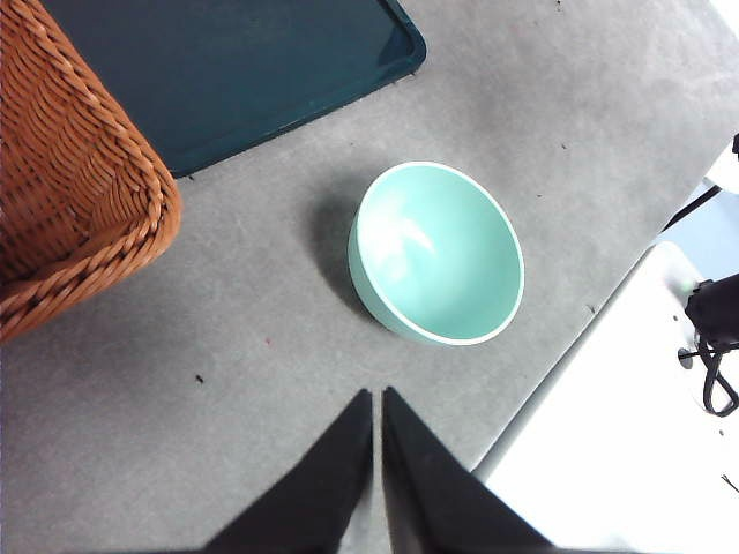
- depth reading for point (x=30, y=184) (inches): 10.6
- d(point (x=456, y=281), point (x=646, y=447)) (inches): 8.4
- distance from point (x=643, y=503) to point (x=329, y=51) (inches): 16.5
- point (x=643, y=503) z-depth (inches): 15.7
- estimated 3D distance, point (x=54, y=419) to point (x=30, y=184) (inches): 4.7
- depth diff point (x=407, y=244) - point (x=54, y=419) (inches): 5.0
